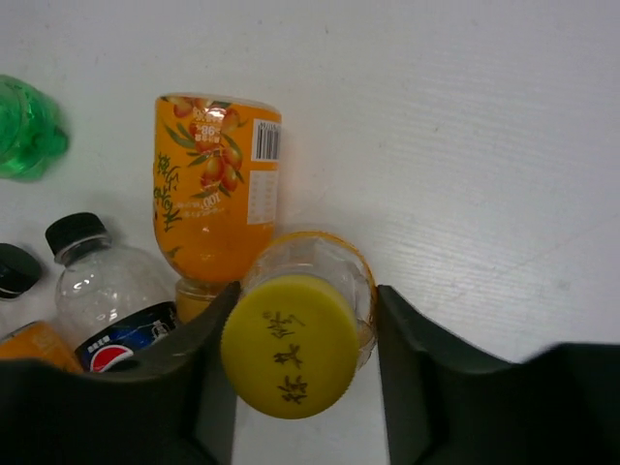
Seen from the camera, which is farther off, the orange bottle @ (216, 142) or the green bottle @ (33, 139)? the green bottle
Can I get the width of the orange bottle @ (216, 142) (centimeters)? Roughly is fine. 6 cm
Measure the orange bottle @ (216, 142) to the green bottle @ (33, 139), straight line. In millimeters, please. 137 mm
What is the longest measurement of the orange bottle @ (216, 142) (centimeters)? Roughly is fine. 10 cm
